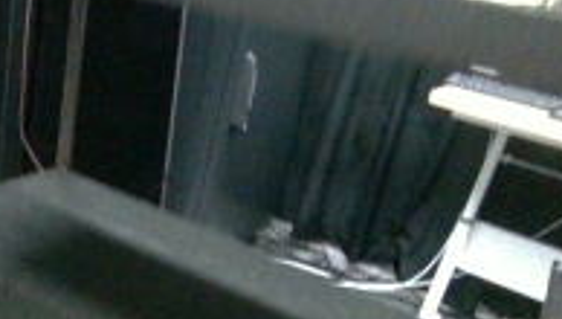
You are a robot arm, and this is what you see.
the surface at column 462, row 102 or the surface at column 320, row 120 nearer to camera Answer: The surface at column 462, row 102
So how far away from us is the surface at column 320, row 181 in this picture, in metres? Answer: About 2.1 meters
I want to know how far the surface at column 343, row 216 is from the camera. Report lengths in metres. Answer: About 2.1 meters
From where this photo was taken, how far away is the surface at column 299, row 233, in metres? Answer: About 2.2 meters
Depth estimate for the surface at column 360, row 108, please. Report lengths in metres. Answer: About 2.1 meters
